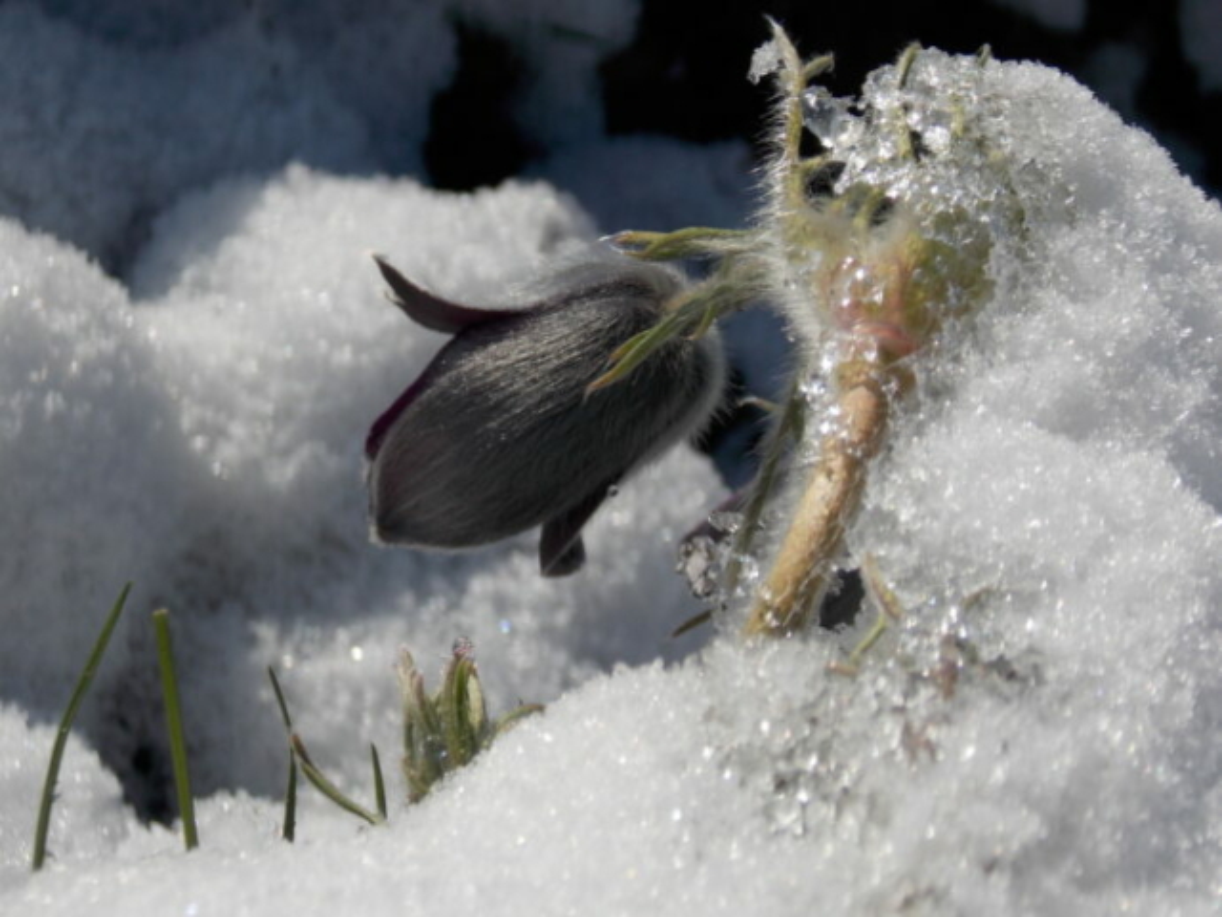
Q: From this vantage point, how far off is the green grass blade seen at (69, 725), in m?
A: 0.198 meters
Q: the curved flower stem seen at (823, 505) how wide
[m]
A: 0.004 meters
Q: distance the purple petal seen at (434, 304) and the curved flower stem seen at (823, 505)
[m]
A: 0.055 meters
